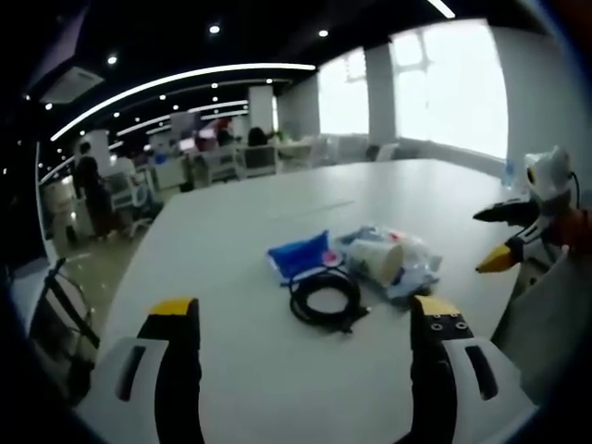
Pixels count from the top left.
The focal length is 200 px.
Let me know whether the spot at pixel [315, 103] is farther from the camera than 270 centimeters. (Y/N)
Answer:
Y.
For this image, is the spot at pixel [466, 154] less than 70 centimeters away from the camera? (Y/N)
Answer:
N.
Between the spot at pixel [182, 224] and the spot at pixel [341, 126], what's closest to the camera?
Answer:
The spot at pixel [182, 224].
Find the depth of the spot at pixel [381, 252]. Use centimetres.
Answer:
About 27 centimeters.
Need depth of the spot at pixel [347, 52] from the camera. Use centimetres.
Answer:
About 277 centimeters.
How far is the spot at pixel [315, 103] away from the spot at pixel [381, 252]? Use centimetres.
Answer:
About 492 centimeters.
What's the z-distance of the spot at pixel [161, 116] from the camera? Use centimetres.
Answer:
About 409 centimeters.
